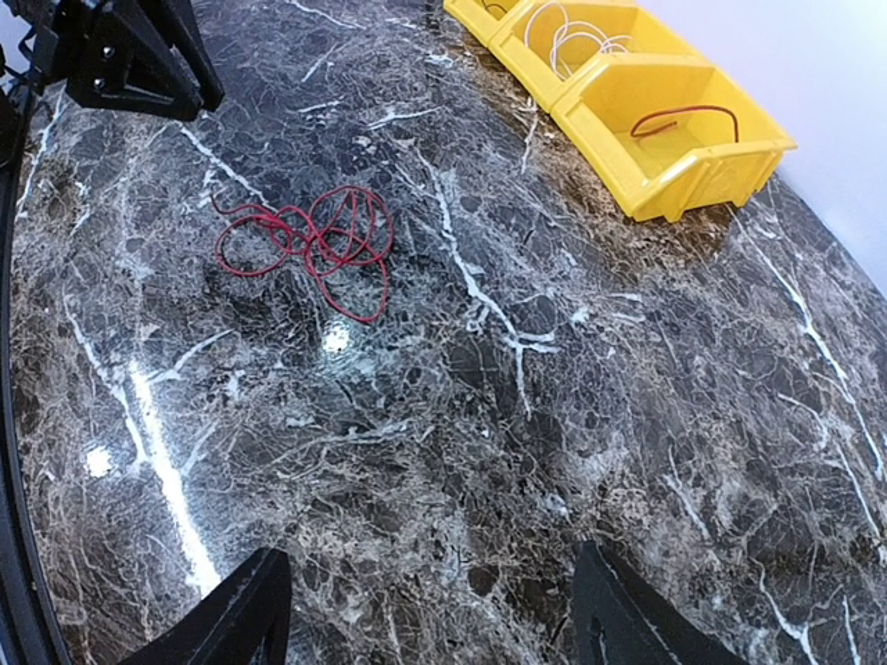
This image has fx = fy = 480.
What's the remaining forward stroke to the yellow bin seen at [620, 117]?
roughly 0.350m
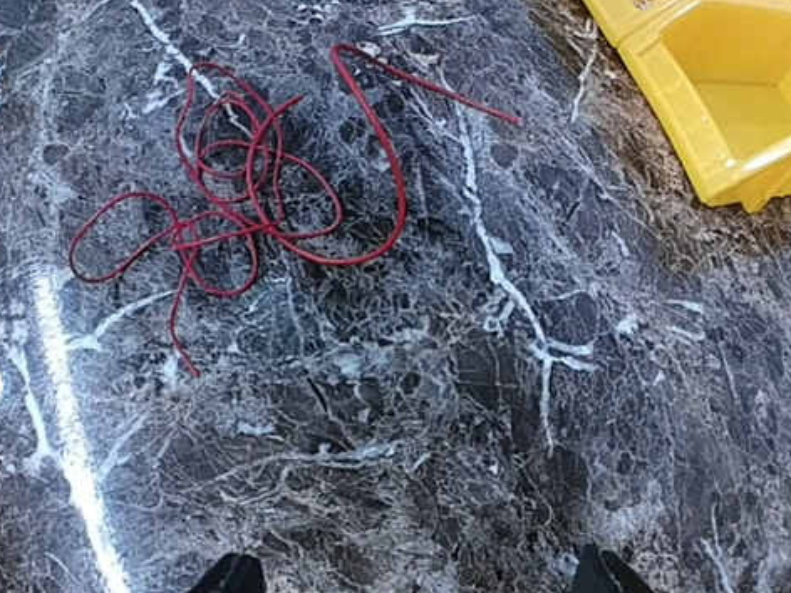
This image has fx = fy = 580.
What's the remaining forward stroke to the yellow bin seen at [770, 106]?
roughly 0.329m
